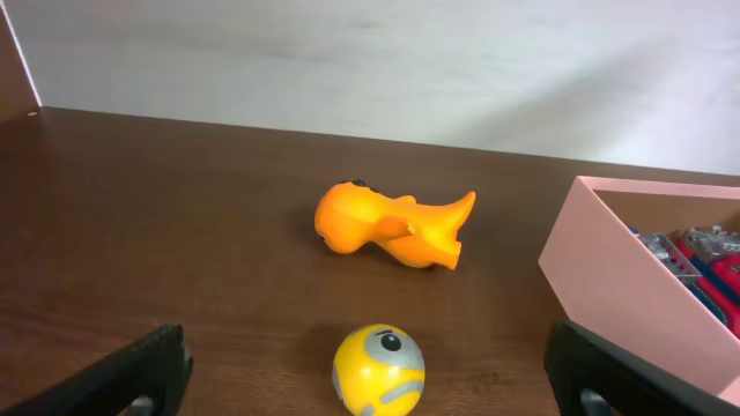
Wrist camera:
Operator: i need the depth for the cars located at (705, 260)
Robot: Close to 33.2 centimeters.
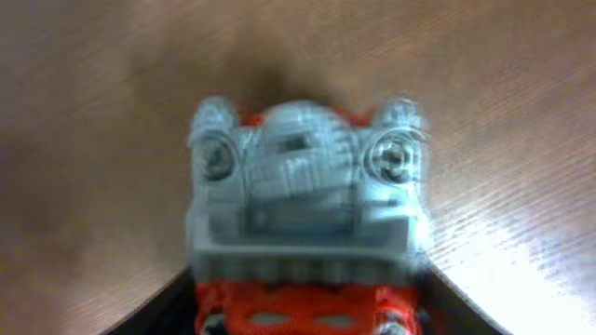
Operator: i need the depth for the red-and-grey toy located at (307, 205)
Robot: Close to 7.0 centimeters.
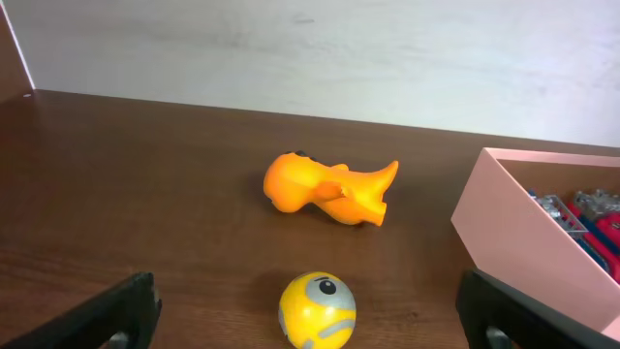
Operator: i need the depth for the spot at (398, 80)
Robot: Close to 57.8 centimeters.
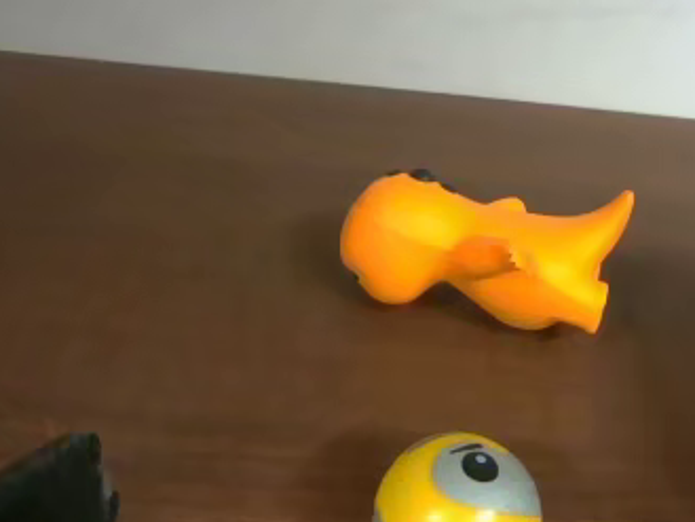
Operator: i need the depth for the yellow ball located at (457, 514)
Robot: Close to 22.0 centimeters.
